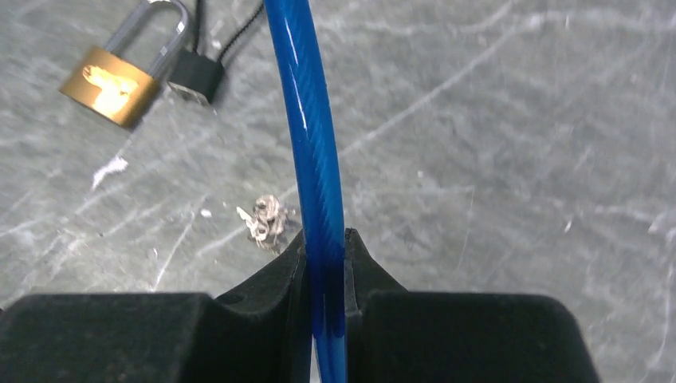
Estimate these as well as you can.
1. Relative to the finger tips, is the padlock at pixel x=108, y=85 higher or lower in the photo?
higher
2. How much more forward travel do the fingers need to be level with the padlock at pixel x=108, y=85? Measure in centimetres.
14.9
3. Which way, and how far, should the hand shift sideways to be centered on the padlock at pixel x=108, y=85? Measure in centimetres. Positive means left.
+17.6
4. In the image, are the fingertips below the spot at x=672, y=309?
no
